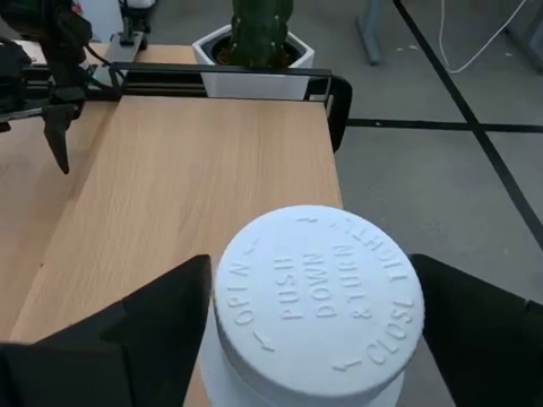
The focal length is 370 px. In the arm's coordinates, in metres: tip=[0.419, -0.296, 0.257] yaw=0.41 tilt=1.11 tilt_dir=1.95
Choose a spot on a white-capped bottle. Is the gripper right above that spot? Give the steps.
White-capped bottle: at (317, 296)
Where the gripper would land: (308, 268)
Gap right in the picture ~ -0.001 m
Gap up in the picture ~ -0.018 m
Picture right, in the arm's axes = (cos(yaw), sin(yaw)) = (cos(0.41), sin(0.41)) = (0.917, 0.399)
Picture up, in the arm's axes = (-sin(yaw), cos(yaw)) = (-0.399, 0.917)
Move = gap right * picture right + gap up * picture up = -0.001 * (0.917, 0.399) + (-0.018) * (-0.399, 0.917) = (0.006, -0.017) m
Target = tip + move = (0.419, -0.296) + (0.006, -0.017) = (0.425, -0.313) m
Length of the move = sqrt(0.006**2 + (-0.017)**2) = 0.018 m
Lined up (within 0.02 m)? 0.018 < 0.02, so yes
